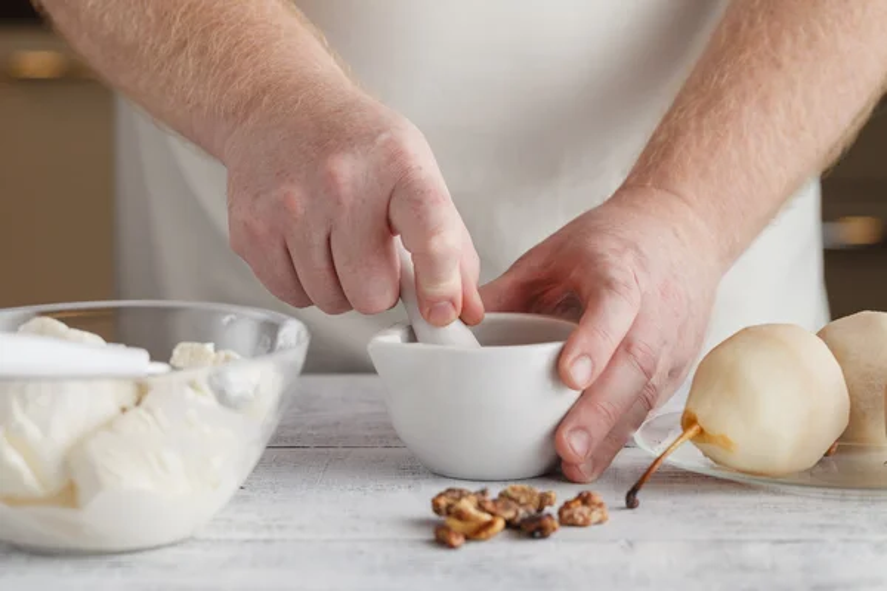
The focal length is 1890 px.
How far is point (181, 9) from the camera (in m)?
1.07
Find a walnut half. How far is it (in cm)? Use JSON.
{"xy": [473, 520], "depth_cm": 80.5}
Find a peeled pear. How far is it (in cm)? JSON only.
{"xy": [765, 404], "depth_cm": 85.8}
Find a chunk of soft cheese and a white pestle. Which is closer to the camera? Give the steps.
Chunk of soft cheese: at (163, 446), depth: about 76.9 cm
White pestle: at (416, 316), depth: about 91.5 cm
Depths: 76.9 < 91.5
Answer: chunk of soft cheese
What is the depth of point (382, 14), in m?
1.21
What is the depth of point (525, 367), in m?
0.87
